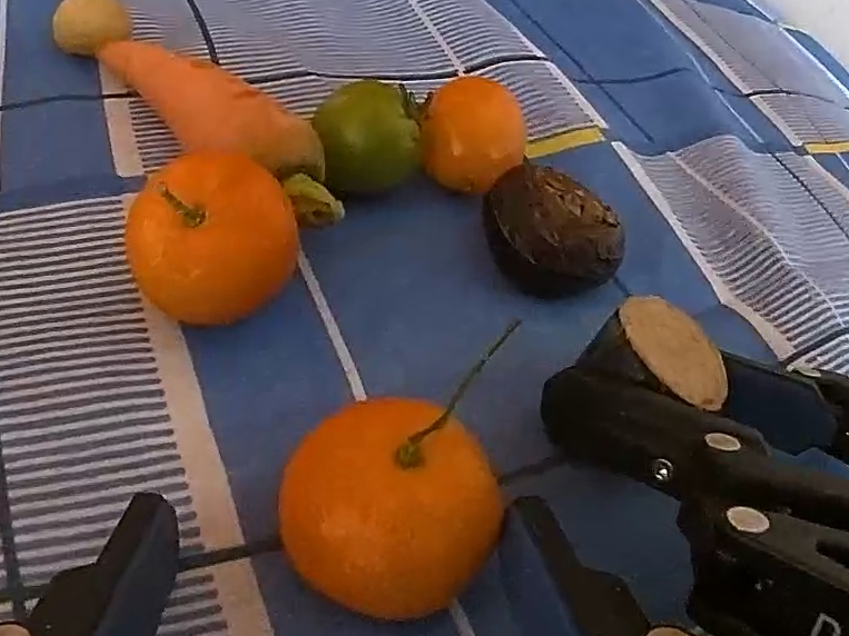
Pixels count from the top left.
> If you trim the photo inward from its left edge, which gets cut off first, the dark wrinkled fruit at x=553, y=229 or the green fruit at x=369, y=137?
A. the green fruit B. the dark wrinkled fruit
A
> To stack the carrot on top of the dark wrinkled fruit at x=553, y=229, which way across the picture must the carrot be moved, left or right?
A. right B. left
A
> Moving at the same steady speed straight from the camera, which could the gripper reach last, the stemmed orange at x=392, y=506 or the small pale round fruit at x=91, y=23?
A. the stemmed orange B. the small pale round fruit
B
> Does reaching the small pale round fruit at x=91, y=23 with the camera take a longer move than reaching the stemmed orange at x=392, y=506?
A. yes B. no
A
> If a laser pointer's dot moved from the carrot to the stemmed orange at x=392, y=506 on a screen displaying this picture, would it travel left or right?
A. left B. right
B
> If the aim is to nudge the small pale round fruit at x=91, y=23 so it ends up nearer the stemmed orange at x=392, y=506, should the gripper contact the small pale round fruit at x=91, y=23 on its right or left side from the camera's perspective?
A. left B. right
A
